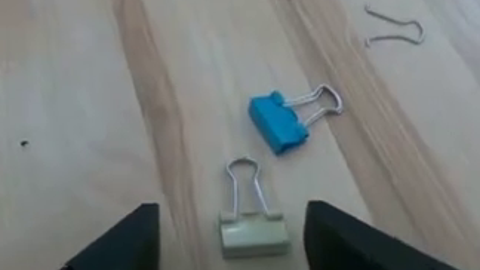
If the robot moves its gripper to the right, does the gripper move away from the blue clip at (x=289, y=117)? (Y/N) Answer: N.
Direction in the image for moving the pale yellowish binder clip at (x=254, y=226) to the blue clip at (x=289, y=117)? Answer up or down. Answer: Up.
